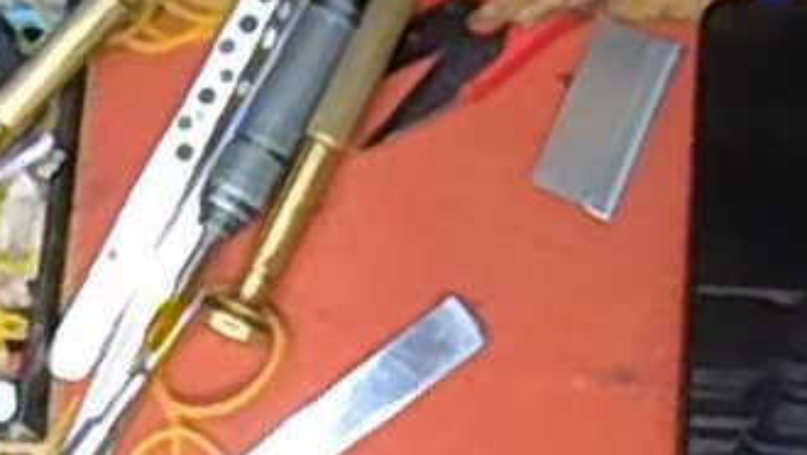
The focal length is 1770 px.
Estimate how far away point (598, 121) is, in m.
0.36
